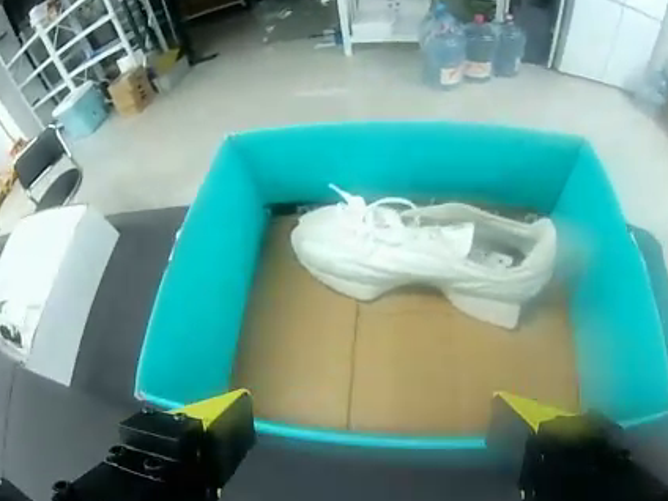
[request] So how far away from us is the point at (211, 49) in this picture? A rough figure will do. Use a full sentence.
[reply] The distance from the camera to the point at (211, 49) is 124 in.
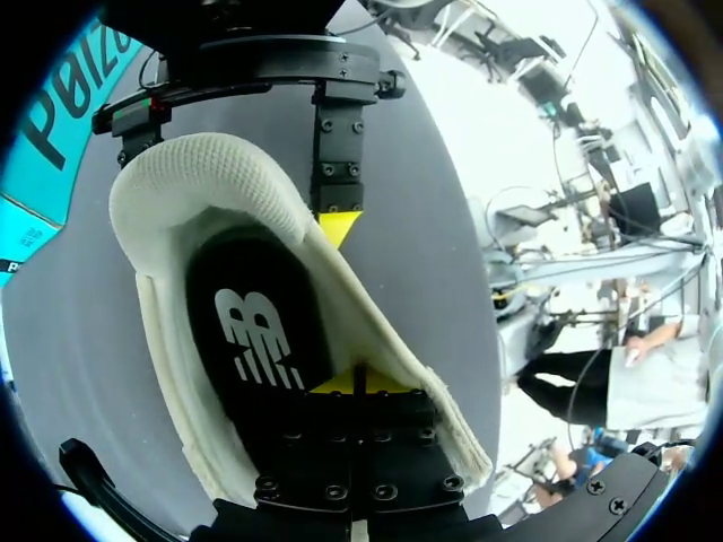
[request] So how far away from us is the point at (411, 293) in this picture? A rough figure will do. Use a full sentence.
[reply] The distance from the camera to the point at (411, 293) is 7 in.
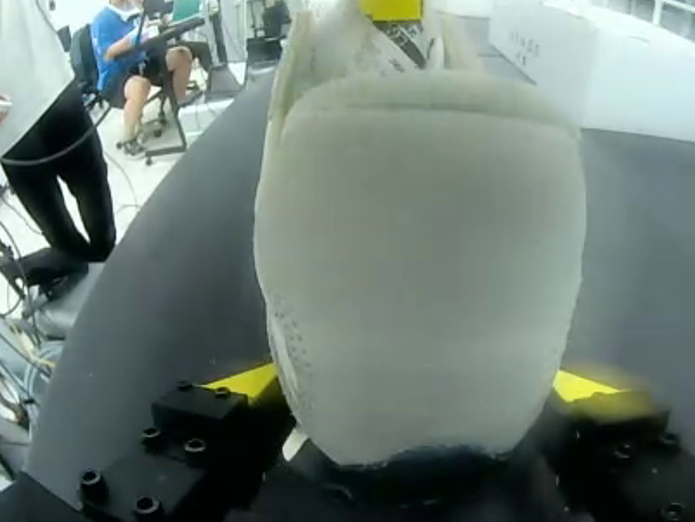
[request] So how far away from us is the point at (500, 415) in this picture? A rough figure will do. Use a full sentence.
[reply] The distance from the camera to the point at (500, 415) is 3 in.
